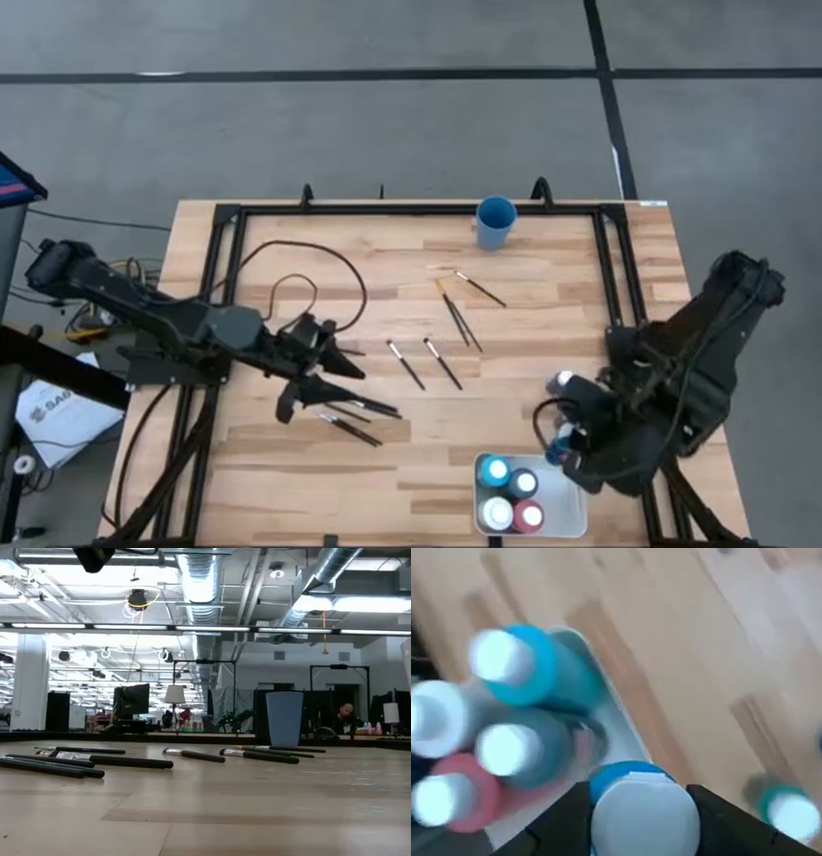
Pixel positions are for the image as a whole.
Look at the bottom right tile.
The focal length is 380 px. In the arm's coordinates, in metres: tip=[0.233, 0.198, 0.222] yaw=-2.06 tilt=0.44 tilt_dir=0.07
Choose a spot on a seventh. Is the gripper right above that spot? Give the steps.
Seventh: pixel (646, 828)
Going straight down, the gripper lands at: (641, 799)
Offset right in the image ~ 0.004 m
Offset up in the image ~ -0.003 m
Image right, in the arm's axes = (cos(yaw), sin(yaw)) = (cos(-2.06), sin(-2.06)) = (-0.470, -0.883)
Image up, in the arm's axes = (-sin(yaw), cos(yaw)) = (0.883, -0.470)
Move = offset right * image right + offset up * image up = 0.004 * (-0.470, -0.883) + (-0.003) * (0.883, -0.470) = (-0.005, -0.002) m
Goal = tip + move = (0.233, 0.198) + (-0.005, -0.002) = (0.228, 0.196) m
Length of the move = sqrt((-0.005)**2 + (-0.002)**2) = 0.005 m
Lined up (within 0.02 m)? 0.005 < 0.02, so yes
